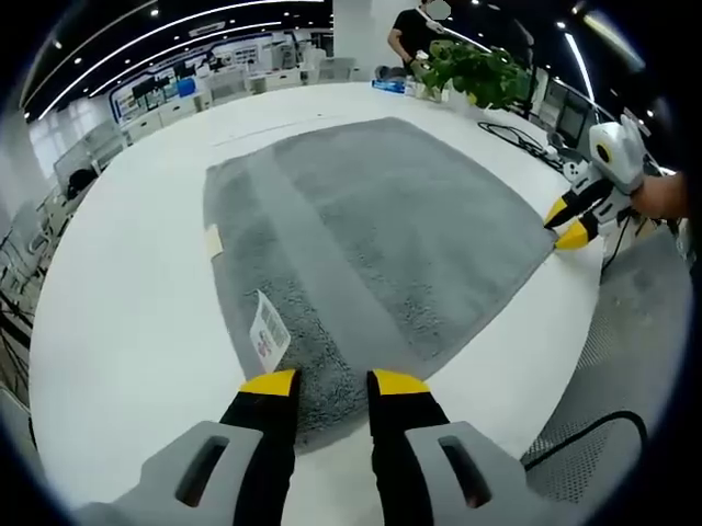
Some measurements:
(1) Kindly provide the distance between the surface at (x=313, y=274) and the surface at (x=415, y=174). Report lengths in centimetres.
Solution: 19.3 centimetres
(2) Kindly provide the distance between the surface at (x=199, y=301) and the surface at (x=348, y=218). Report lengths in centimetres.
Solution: 14.7 centimetres
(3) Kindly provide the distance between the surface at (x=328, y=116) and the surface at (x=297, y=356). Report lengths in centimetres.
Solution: 48.7 centimetres
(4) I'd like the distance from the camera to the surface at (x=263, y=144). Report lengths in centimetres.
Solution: 33.3 centimetres
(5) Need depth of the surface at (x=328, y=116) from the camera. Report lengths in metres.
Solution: 0.431 metres
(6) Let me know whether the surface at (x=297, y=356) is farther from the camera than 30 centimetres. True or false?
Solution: false
